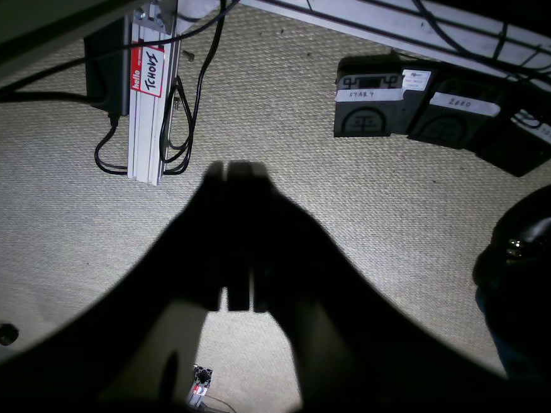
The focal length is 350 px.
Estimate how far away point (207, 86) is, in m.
0.592
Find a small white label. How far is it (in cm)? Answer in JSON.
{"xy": [453, 101], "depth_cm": 50.6}
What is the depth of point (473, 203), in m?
0.661
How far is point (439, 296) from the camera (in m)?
0.838
